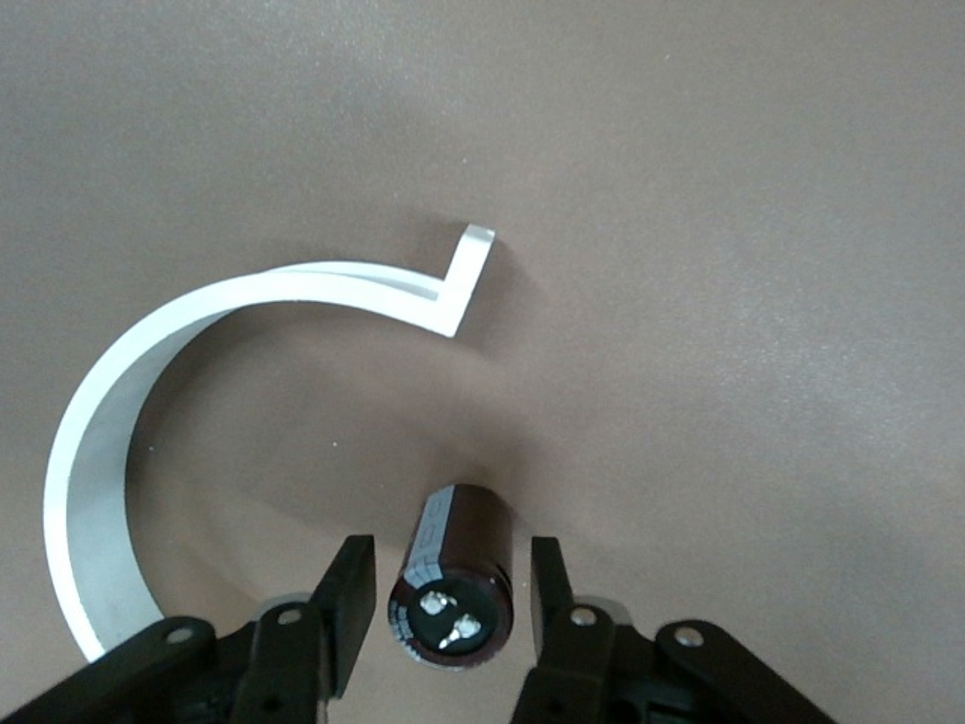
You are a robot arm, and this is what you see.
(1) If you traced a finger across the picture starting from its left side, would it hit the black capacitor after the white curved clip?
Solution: Yes
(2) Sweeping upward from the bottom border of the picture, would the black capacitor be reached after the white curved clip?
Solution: No
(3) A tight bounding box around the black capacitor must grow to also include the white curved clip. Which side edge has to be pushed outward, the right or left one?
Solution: Left
